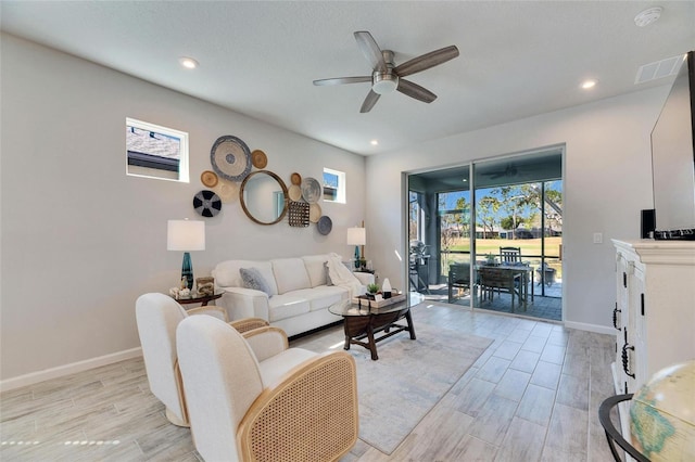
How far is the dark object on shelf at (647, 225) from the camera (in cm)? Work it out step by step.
Endpoints: (647, 208), (647, 238)
Physical size ≈ 27.8 cm
Apparent size = 238 - 208 = 30 px
Focal length ≈ 280 px
Depth = focal length * physical size / apparent size = 280 * 27.8 / 30 = 259.5 cm
